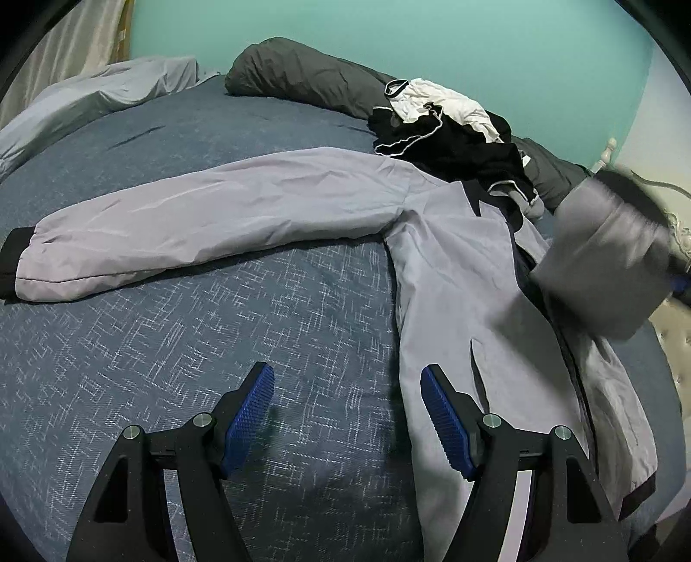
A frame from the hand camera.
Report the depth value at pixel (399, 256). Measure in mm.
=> 255
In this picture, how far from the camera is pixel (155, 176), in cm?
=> 26.2
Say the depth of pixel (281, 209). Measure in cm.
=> 25.5
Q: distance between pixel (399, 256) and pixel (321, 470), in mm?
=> 198
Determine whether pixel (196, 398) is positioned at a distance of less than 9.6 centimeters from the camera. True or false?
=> false
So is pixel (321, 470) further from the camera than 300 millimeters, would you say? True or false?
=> false
